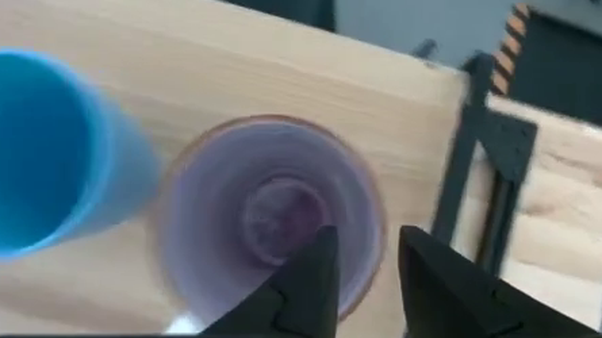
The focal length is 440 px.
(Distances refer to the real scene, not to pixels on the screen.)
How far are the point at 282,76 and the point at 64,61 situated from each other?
13.4 centimetres

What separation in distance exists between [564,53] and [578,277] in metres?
1.129

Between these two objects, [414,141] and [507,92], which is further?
[507,92]

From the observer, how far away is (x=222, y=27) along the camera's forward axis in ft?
0.917

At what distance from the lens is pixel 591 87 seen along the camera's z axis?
50.25 inches

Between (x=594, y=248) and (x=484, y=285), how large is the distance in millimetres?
430

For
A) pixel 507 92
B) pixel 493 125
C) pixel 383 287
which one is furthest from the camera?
pixel 507 92

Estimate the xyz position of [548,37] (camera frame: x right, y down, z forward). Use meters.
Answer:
(0.760, -0.405, 1.292)

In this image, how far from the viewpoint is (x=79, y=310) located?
1.351 ft

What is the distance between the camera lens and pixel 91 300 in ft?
1.354

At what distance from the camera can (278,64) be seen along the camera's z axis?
0.277 metres

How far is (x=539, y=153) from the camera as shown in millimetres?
416

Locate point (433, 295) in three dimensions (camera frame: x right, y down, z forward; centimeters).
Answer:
(2.5, 2.4, 8.1)

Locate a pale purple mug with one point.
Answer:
[269,226]

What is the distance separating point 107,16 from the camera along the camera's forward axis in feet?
0.927

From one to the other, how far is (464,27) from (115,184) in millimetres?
1326

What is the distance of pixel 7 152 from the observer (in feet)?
0.726

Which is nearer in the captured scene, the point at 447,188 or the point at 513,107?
the point at 447,188
